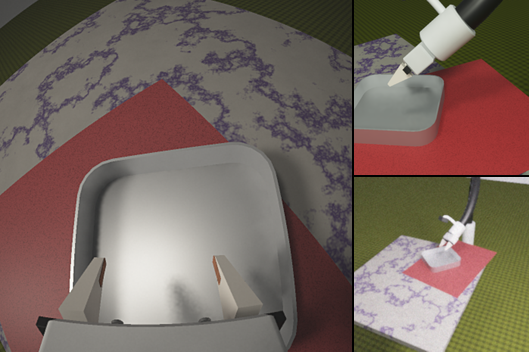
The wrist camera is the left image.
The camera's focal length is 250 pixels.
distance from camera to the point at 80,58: 15.5 in
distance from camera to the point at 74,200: 10.2 in
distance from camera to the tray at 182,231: 8.7 in
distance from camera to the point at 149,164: 9.4 in
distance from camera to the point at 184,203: 9.1 in
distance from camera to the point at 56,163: 11.4 in
